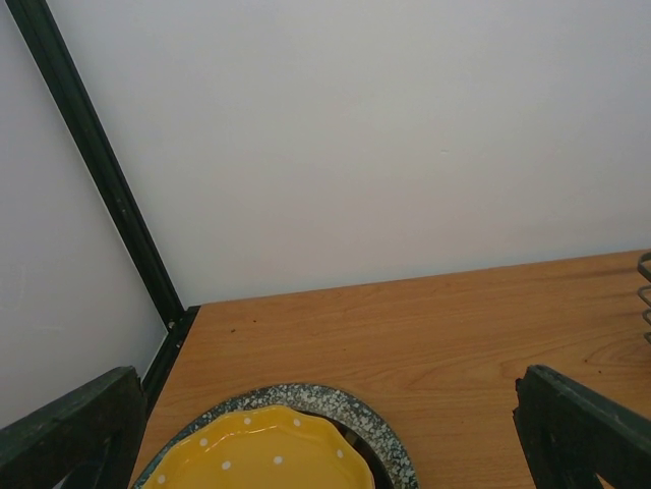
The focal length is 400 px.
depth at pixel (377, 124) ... 0.525 m.
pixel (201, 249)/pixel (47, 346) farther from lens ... Pixel (201, 249).
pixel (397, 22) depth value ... 0.466 m.
